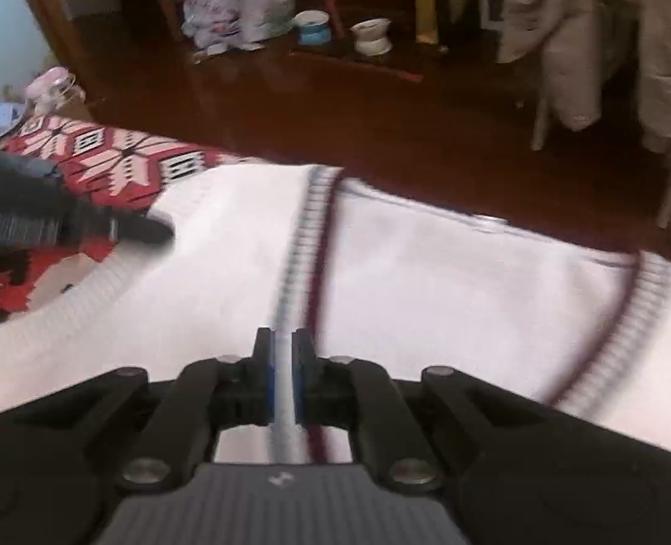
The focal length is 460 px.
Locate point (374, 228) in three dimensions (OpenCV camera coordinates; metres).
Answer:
(0.021, -0.023, 0.240)

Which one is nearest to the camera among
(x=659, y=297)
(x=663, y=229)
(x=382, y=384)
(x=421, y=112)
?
(x=382, y=384)

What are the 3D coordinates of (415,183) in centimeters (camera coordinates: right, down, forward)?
(18.6, -20.1, 102.1)

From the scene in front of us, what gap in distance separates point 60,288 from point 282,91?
1253 millimetres

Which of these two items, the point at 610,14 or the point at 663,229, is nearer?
the point at 610,14

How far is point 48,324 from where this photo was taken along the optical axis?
232 mm

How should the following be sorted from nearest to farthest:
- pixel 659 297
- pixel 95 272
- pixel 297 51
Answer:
pixel 659 297 → pixel 95 272 → pixel 297 51

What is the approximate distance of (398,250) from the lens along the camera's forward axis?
0.229 meters

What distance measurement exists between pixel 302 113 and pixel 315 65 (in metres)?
0.278

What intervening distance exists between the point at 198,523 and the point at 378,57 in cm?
149.6

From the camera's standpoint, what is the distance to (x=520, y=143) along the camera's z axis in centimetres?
103.1

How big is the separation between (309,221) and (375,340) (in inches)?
3.17

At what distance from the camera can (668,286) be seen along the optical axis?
0.179 metres

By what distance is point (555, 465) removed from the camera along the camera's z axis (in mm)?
57

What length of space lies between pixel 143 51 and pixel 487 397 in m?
2.194

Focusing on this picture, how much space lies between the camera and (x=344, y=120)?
3.985 ft

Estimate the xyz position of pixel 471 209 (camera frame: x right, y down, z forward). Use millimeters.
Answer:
(295, -130, 947)

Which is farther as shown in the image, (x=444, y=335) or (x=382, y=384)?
(x=444, y=335)

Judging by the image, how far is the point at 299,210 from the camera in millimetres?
251

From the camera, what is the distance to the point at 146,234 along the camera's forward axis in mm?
223

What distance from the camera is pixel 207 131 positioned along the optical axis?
4.232ft

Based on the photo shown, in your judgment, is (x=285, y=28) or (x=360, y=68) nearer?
(x=360, y=68)

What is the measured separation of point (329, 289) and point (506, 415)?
0.149 m
